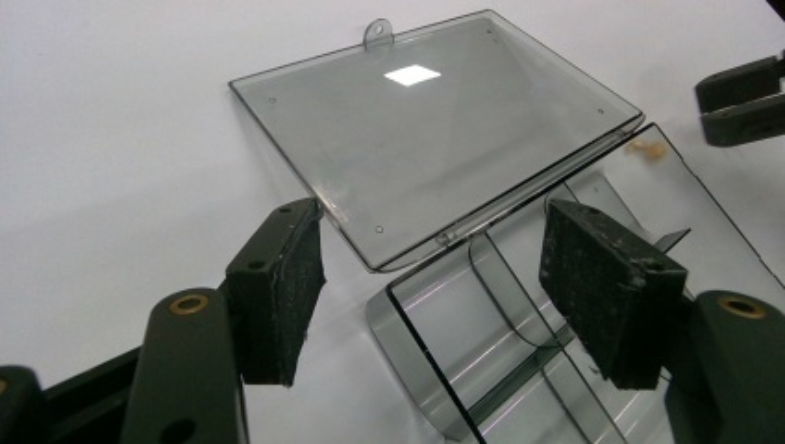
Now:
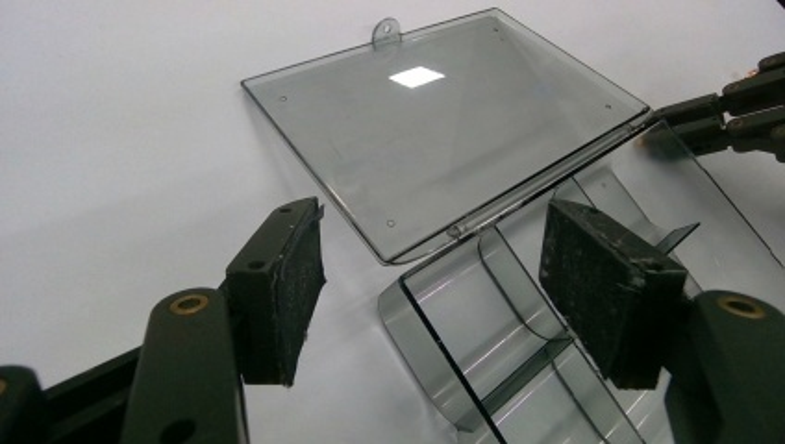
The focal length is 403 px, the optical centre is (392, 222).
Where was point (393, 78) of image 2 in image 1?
[387, 78]
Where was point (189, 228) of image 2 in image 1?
[174, 232]
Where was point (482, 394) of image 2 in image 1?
[470, 402]
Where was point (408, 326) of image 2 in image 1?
[395, 334]
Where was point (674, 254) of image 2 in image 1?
[669, 257]
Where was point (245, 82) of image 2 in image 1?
[233, 83]
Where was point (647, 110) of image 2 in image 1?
[639, 115]
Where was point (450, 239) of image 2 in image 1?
[439, 246]
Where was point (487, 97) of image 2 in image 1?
[480, 100]
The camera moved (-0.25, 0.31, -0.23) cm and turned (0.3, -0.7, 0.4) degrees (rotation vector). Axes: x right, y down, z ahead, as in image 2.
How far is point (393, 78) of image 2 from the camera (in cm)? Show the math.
Same point in image 1: (387, 78)
Lens distortion: small
Without the rotation = (387, 78) rotated by (-0.3, 0.7, -0.4) degrees = (391, 80)
Disparity in x = 391 - 393 = -2 px, too small to triangulate
Depth ≈ 23.2 cm
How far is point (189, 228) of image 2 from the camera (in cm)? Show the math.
Same point in image 1: (174, 232)
Lens distortion: small
Without the rotation = (174, 232) rotated by (-0.3, 0.7, -0.4) degrees = (180, 236)
Disparity in x = 180 - 189 = -9 px, too small to triangulate
Depth ≈ 17.1 cm
